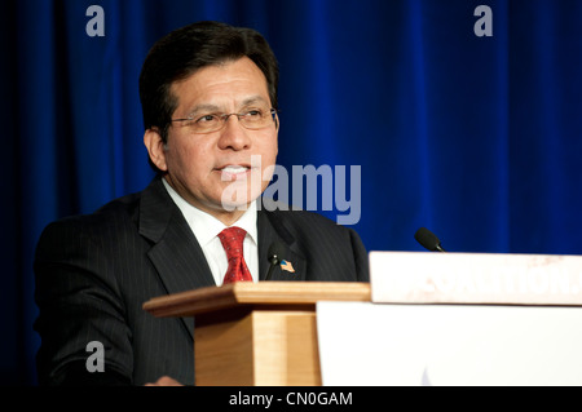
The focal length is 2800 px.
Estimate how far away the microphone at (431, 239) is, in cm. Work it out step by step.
Edges: (418, 228), (445, 252)
Actual size across the line of sight: about 3.9 cm
Size in the image = sqrt((445 - 418)^2 + (252 - 228)^2) = 36 px
Distance from the camera = focal length * actual size / size in the image = 2800 * 3.9 / 36 = 303.3 cm
